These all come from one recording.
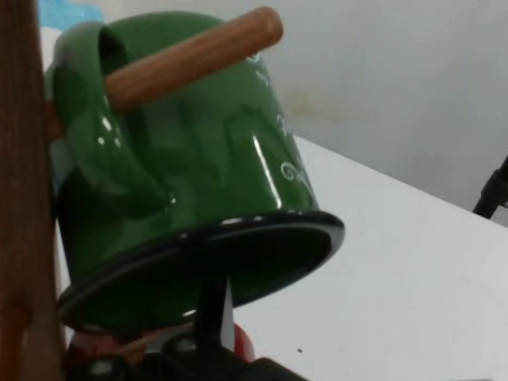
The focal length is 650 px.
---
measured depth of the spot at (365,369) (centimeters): 43.8
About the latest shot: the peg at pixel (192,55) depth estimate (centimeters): 14.9
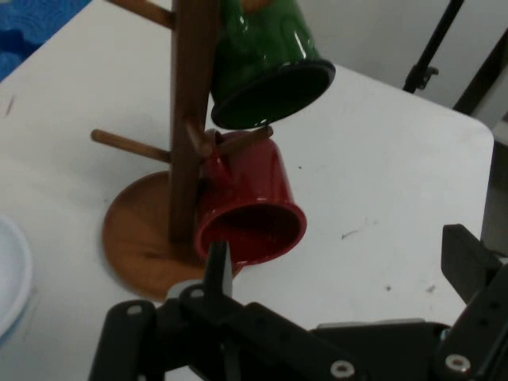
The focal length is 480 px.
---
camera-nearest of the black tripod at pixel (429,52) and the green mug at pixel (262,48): green mug
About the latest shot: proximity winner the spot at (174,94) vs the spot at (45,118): spot at (174,94)
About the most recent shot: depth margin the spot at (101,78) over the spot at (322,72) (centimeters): 28.8
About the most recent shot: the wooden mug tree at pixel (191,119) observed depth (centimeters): 31.8
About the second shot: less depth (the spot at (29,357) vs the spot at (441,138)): spot at (29,357)
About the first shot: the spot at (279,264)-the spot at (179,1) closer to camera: spot at (279,264)
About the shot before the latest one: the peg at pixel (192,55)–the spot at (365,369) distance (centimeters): 33.8
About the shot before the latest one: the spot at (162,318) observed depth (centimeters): 21.9
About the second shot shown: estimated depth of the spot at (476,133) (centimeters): 66.2
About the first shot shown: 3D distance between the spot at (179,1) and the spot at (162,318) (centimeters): 90.9
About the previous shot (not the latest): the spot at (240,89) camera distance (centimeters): 19.4
